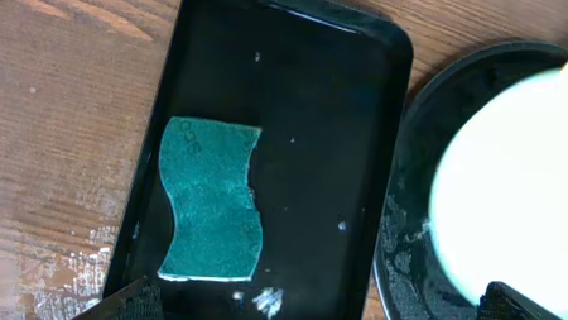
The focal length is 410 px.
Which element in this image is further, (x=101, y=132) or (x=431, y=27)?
(x=431, y=27)

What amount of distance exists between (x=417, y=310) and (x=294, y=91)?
22.3cm

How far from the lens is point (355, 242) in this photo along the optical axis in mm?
352

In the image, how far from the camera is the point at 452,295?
369 mm

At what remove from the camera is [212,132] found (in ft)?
1.100

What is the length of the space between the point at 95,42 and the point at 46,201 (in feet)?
0.411

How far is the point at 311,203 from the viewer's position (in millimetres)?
348

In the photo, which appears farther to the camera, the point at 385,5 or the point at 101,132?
the point at 385,5

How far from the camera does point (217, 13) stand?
34.1cm

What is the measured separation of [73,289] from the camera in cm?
31.6

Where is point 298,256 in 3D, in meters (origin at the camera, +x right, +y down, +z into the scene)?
(0.013, 0.080, 0.343)

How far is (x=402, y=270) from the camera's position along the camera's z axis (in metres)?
0.359

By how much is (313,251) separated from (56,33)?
263mm

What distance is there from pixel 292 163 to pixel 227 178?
0.055 meters

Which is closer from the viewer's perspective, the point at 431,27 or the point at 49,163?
the point at 49,163

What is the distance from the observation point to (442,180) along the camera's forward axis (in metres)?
0.316

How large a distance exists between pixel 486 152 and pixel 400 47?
0.116 meters

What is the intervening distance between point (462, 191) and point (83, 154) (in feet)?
0.973

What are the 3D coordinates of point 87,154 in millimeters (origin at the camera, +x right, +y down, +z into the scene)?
(-147, -4, 323)

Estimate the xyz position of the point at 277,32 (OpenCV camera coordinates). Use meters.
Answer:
(-0.005, -0.108, 0.348)

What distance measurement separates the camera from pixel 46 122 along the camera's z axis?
0.320 metres
